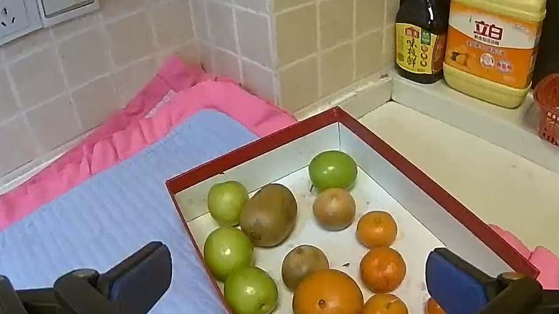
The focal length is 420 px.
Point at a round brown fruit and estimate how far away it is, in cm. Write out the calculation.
Location: (334, 206)
Edge pixels: (334, 187), (334, 230)
Apparent size = 230 − 187 = 43 px
Physical size ≈ 4.4 cm
Distance = focal length × physical size / apparent size = 420 × 4.4 / 43 = 43.0 cm
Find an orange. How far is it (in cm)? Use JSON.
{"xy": [328, 295], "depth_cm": 33.4}
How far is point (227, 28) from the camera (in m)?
0.569
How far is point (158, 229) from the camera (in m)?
0.464
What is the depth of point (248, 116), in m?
0.562
